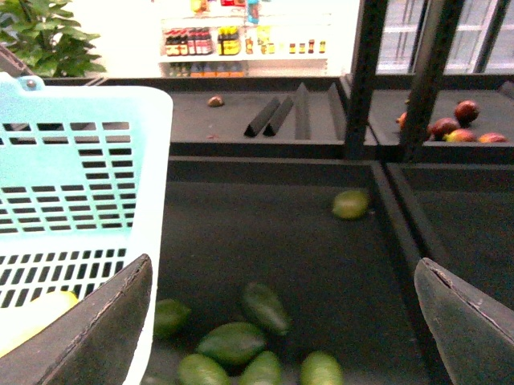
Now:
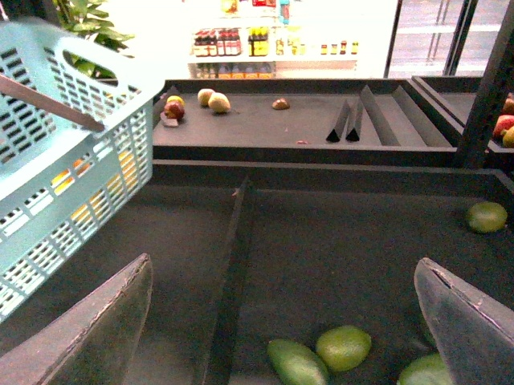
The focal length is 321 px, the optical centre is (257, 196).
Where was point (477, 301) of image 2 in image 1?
on the gripper
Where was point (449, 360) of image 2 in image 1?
on the gripper
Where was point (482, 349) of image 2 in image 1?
on the gripper
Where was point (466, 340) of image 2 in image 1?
on the gripper
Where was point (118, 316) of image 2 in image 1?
on the gripper
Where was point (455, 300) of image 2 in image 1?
on the gripper
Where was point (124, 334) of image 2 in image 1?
on the gripper
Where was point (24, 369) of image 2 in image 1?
on the gripper
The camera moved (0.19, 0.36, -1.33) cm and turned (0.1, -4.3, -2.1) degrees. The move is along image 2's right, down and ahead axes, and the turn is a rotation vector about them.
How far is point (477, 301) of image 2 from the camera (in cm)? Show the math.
In image 1: it moves with the camera, so can't triangulate
Depth by eye ≈ 7.7 cm
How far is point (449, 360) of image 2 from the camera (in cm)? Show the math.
In image 1: it moves with the camera, so can't triangulate
Depth by eye ≈ 8.4 cm
